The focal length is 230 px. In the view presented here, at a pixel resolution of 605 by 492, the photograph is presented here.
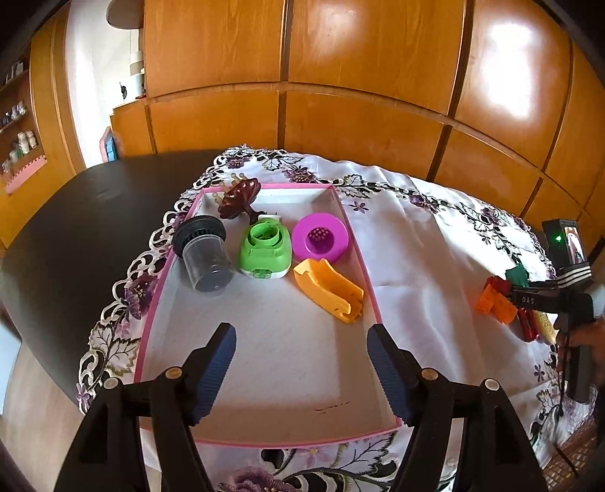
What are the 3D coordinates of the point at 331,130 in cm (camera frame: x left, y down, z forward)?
(-7.0, -30.5, 46.2)

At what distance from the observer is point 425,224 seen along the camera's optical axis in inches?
12.92

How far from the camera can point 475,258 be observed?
0.295m

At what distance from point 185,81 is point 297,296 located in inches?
22.70

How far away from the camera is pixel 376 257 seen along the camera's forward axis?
0.267 m

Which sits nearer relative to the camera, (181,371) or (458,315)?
(181,371)

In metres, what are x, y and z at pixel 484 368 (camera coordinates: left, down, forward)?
(-0.198, 0.111, 0.172)

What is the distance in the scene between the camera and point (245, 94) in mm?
416

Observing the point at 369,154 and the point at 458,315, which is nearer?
the point at 458,315

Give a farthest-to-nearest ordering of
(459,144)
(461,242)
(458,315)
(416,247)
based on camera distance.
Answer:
(459,144) → (461,242) → (416,247) → (458,315)

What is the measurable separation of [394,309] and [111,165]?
811mm

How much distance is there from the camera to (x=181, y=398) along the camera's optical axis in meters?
0.061

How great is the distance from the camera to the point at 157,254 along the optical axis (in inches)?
9.96

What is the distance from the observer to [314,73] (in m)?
0.368

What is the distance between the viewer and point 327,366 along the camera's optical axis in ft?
0.579

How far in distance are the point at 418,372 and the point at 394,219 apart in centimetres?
29.5

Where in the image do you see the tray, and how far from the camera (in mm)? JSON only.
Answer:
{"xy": [369, 297], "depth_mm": 191}

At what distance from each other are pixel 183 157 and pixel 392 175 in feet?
1.584
